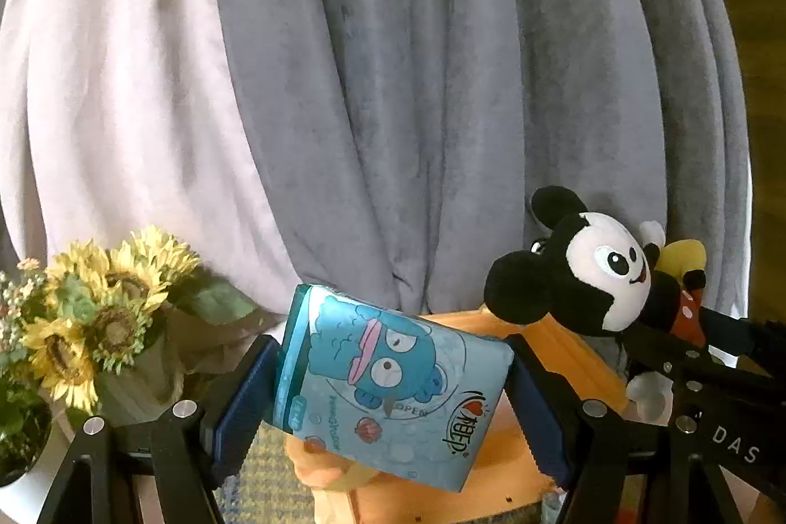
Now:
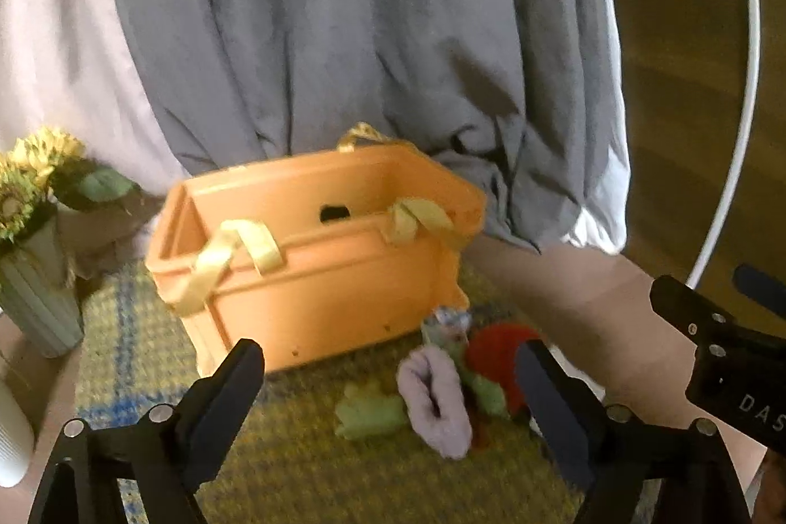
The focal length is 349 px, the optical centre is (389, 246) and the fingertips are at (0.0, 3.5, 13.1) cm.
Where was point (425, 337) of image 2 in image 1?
[544, 516]
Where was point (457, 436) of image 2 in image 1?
out of view
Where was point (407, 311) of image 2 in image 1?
[529, 483]
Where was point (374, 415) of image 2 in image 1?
out of view
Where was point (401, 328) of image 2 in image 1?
[522, 501]
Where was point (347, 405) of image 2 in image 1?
out of view
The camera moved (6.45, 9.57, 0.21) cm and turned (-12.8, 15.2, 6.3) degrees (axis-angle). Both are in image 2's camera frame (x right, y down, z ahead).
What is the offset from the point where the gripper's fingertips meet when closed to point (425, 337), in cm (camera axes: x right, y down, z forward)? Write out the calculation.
In image 1: (544, 516)
Lens distortion: too large to triangulate
Depth ≈ 31.0 cm
Right of the camera ≈ 3.3 cm
Down from the camera ≈ 8.2 cm
Offset = (right, down, depth) - fingertips = (3.3, 8.2, 31.0) - (0.0, 3.5, 13.1) = (3.3, 4.7, 17.9) cm
Between the fingers? no
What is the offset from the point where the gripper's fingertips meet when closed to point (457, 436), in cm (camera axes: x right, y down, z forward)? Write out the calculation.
In image 1: out of view, so can't triangulate
Depth ≈ 21.5 cm
Right of the camera ≈ 4.8 cm
Down from the camera ≈ 13.2 cm
Offset = (right, down, depth) - fingertips = (4.8, 13.2, 21.5) - (0.0, 3.5, 13.1) = (4.8, 9.7, 8.4) cm
Between the fingers? no
